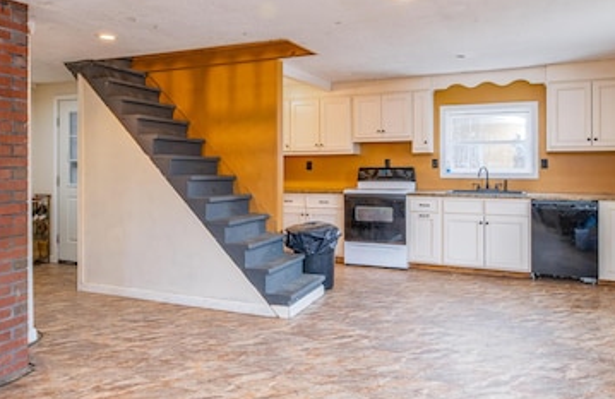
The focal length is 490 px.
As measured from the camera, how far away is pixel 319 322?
13.2 feet

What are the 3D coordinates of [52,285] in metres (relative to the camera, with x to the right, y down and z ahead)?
(-2.74, 0.91, 5.31)

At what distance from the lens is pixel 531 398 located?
8.83 feet

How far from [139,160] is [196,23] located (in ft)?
5.32

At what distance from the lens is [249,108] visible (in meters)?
5.01

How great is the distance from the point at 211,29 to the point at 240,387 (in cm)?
262

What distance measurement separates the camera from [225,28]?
377 centimetres

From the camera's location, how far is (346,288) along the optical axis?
512cm

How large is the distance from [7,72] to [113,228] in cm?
219

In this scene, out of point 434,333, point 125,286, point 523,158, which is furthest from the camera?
point 523,158

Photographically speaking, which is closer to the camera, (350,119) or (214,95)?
(214,95)

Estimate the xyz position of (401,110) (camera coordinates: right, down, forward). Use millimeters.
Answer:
(1179, -1122, 6112)

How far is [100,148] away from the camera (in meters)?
4.90

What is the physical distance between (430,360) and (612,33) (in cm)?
309

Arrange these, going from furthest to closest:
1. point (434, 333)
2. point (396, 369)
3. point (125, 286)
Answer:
point (125, 286), point (434, 333), point (396, 369)

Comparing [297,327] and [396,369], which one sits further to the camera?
[297,327]

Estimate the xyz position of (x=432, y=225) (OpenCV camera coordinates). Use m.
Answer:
(1.48, 0.30, 5.82)

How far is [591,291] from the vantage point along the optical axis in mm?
4889

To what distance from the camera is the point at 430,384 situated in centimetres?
287

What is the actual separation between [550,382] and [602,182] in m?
3.51

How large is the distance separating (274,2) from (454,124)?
145 inches

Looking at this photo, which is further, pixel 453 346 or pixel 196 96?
pixel 196 96

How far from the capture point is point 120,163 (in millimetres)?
4814
